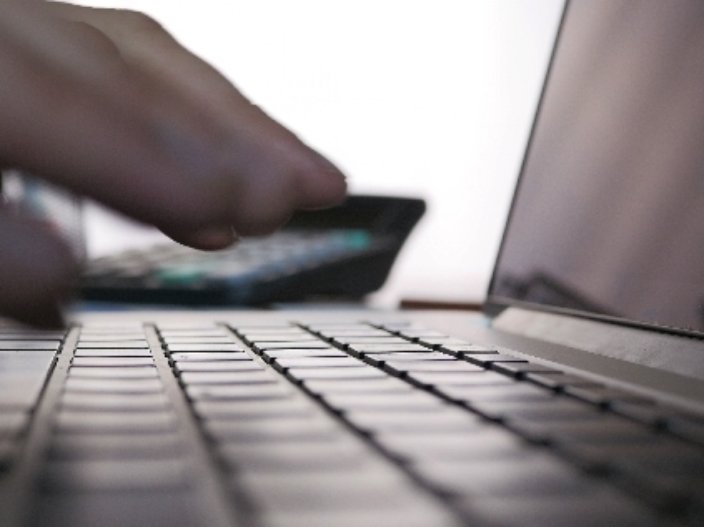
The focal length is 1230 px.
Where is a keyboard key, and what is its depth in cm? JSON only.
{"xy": [330, 491], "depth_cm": 10.6}
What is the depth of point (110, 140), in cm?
13.1
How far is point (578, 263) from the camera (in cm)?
20.6
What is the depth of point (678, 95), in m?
0.18
